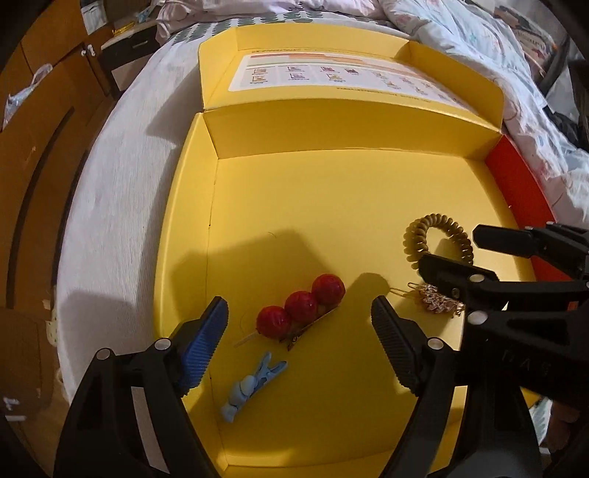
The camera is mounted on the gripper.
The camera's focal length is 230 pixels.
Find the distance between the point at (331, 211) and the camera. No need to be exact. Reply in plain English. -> The point at (331, 211) lies at roughly 6 in from the camera.
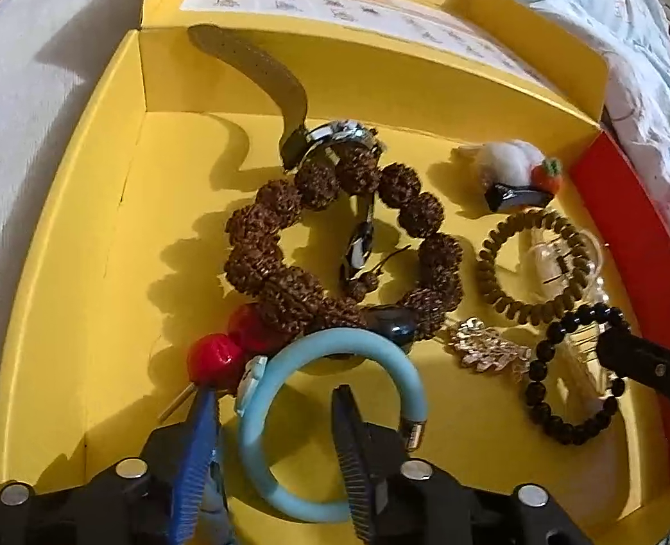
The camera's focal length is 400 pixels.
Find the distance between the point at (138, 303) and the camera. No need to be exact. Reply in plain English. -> The point at (138, 303) lies at roughly 5 in from the camera.
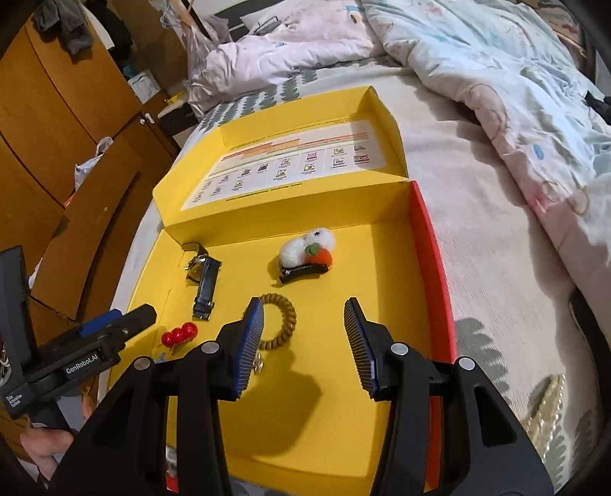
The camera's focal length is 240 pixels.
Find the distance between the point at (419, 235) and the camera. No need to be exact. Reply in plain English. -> The point at (419, 235) lies at roughly 8 in from the camera.
